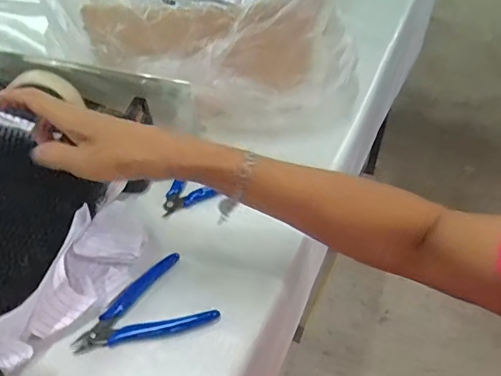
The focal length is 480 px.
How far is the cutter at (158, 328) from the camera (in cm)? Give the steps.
Opposite edges: (74, 353), (219, 312)
Real size parallel to the image plane ≈ 13.9 cm
Apparent size = √((219 − 74)² + (353 − 312)²) = 151 px
Depth = focal length × real size ÷ apparent size = 480 × 13.9 ÷ 151 = 44.2 cm
